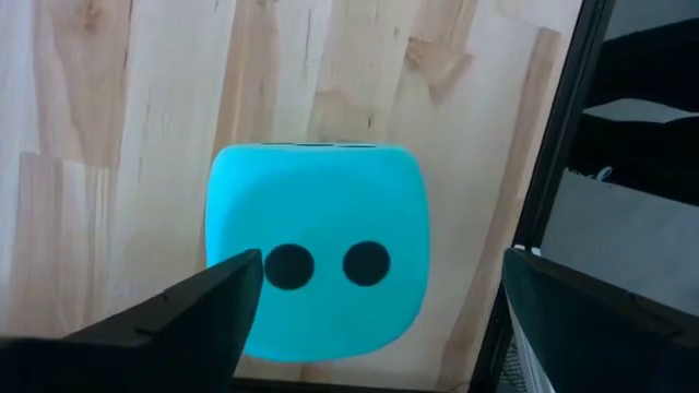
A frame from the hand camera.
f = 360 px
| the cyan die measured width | 7.6 cm. |
